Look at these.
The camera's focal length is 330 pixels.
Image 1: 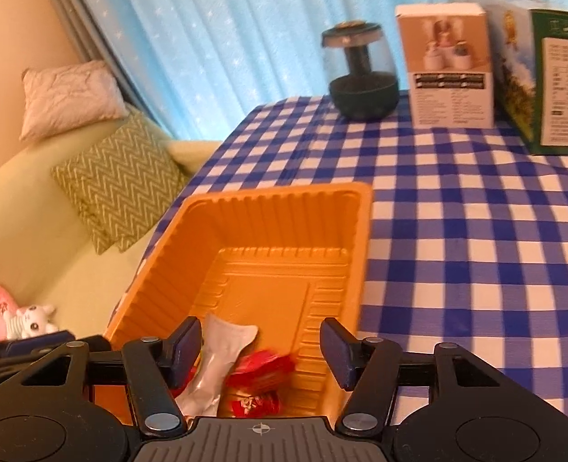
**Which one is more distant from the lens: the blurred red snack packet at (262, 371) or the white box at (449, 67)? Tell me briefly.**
The white box is further.

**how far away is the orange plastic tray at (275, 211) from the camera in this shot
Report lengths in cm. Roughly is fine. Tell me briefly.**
36 centimetres.

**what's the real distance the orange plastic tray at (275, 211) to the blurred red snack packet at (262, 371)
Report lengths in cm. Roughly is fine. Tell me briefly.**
It comes to 17 centimetres.

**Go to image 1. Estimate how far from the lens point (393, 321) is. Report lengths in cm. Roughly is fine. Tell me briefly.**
Around 27 centimetres.

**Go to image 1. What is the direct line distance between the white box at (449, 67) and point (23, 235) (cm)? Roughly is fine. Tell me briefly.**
Close to 131 centimetres.

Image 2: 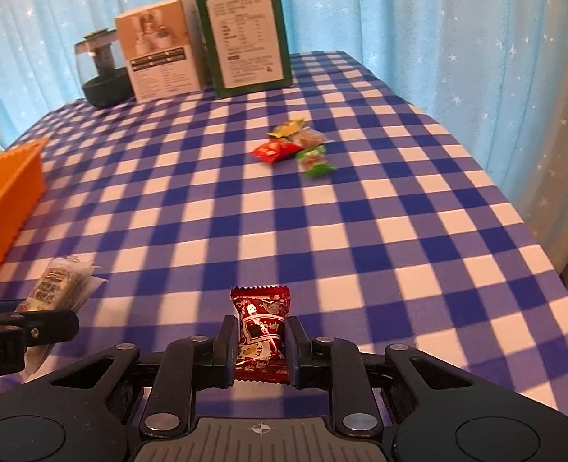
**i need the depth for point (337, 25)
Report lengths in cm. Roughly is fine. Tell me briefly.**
Looks like 68 centimetres.

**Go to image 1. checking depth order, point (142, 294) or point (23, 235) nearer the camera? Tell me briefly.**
point (142, 294)

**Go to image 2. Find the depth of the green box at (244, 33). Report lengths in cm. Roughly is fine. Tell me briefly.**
Looks like 45 centimetres.

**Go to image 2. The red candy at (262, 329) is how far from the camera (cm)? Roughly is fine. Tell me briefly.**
I'd say 14 centimetres.

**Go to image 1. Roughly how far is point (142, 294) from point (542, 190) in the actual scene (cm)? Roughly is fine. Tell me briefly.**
About 46 centimetres, straight-line.

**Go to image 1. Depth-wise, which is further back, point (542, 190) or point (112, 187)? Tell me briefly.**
Point (112, 187).

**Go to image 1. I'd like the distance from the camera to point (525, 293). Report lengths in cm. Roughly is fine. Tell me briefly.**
That's 25 centimetres.

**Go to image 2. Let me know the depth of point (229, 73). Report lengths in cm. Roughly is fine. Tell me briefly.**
Around 49 centimetres.

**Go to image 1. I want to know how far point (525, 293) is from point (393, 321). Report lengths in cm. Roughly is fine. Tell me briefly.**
~13 centimetres

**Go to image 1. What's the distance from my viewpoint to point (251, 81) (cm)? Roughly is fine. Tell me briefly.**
It's roughly 99 centimetres from the lens.

